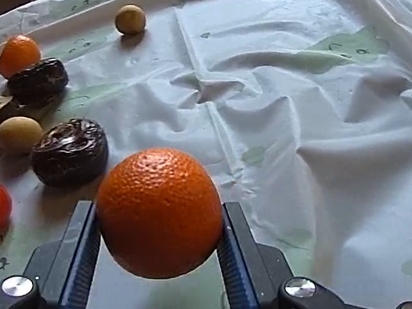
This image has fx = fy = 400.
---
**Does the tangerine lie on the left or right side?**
Left.

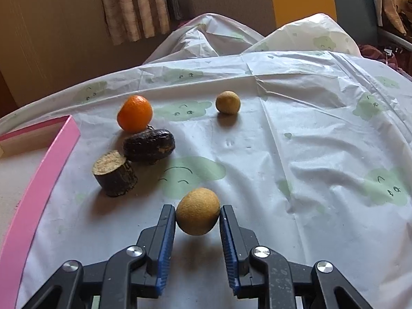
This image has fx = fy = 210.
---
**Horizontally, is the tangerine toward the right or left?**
Left.

